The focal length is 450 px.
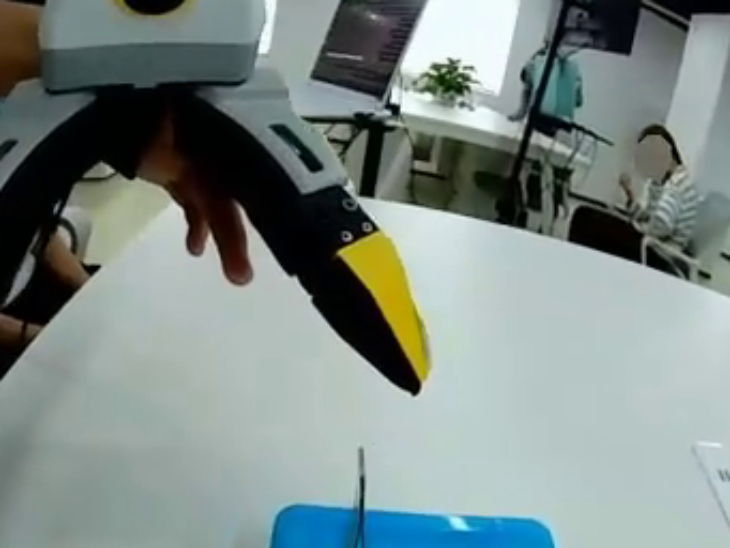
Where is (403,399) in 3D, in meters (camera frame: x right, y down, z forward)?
(0.027, 0.087, 0.307)

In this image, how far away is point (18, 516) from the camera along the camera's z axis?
165mm

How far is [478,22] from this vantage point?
3570 mm

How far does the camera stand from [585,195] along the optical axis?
12.928ft

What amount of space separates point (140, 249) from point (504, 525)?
1.429 ft

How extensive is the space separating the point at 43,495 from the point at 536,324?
1.451 ft

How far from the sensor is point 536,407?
0.322 m

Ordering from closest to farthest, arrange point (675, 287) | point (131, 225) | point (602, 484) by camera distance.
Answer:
point (602, 484)
point (675, 287)
point (131, 225)

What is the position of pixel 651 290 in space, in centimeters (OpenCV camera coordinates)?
(45.1, 0.4, 61.4)

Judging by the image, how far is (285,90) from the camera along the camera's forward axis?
168 mm

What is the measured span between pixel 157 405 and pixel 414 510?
17.4 cm

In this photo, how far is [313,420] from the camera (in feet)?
0.903

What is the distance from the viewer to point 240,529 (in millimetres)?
196

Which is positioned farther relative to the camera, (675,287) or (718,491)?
(675,287)

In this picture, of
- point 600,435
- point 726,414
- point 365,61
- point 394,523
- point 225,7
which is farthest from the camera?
point 365,61

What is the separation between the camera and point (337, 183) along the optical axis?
14.9 centimetres

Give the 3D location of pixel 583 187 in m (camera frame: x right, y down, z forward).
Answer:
(2.081, -0.920, 3.979)

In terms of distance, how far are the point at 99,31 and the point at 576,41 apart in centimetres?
189.4

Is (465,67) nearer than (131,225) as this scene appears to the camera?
No

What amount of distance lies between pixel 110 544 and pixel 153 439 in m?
0.075

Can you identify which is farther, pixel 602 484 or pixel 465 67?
pixel 465 67

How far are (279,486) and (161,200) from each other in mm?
2713

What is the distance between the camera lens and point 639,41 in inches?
131.82
